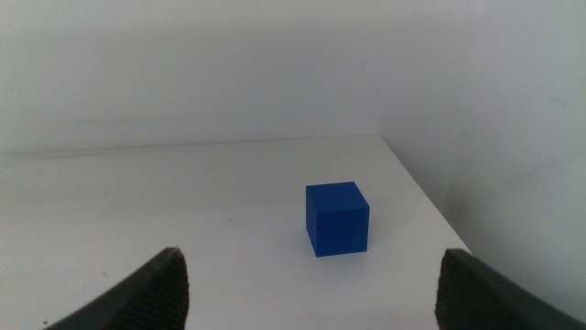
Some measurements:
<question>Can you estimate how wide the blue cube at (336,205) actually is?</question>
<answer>6 centimeters.</answer>
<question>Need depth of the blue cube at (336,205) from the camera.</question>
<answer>38 centimeters.</answer>
